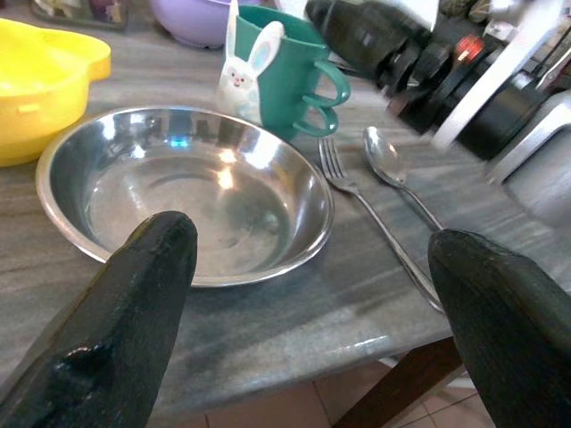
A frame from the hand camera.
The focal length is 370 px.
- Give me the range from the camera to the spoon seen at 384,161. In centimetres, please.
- I'd estimate 33.0 cm.
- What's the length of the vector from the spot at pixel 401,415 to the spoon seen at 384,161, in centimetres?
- Roughly 54.0 cm in a straight line.
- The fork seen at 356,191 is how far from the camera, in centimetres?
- I'd say 29.7 cm.
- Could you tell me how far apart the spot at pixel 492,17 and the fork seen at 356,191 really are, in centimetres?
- About 14.8 cm.
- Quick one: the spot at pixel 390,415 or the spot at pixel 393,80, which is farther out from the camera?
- The spot at pixel 390,415 is farther.
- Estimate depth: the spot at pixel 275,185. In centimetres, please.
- 25.6 cm from the camera.
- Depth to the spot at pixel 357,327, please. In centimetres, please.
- Depth: 20.0 cm.
